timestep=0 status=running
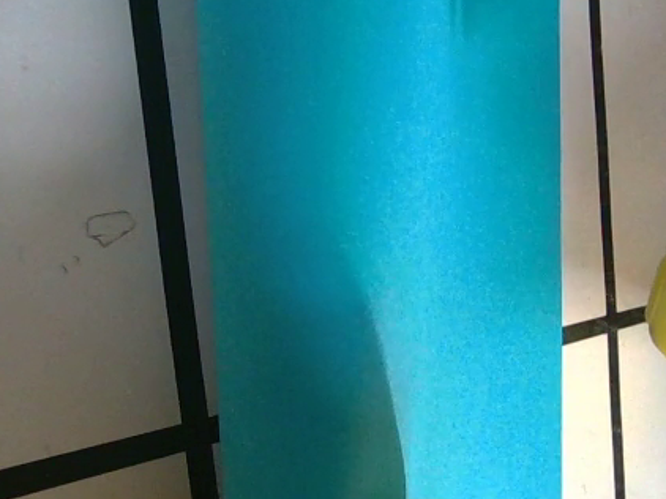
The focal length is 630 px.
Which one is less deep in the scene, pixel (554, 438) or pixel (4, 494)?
The closer one is pixel (4, 494).
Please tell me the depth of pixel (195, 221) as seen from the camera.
I'd say 8.8cm.
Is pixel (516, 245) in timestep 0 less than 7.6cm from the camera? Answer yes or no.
No.
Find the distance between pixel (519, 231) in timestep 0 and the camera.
The camera is 12.0cm from pixel (519, 231) in timestep 0.
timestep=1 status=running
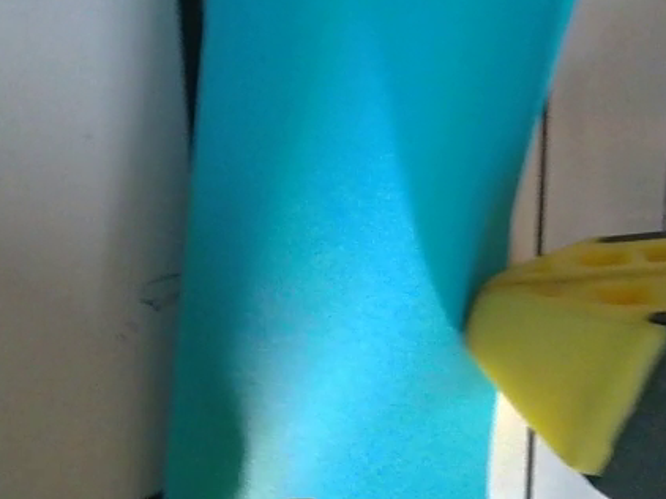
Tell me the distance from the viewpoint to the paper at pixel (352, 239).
About 10.7cm.
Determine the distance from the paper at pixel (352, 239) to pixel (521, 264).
Around 5.2cm.
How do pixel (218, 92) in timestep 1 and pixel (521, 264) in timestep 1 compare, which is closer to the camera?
Pixel (218, 92) in timestep 1 is in front.
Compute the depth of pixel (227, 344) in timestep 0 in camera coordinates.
About 7.7cm.
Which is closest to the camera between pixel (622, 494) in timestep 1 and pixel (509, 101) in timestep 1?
Pixel (622, 494) in timestep 1, it seems.
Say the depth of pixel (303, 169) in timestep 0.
Estimated at 7.7cm.
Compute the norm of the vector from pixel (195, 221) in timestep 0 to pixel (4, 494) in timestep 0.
Looks like 4.3cm.
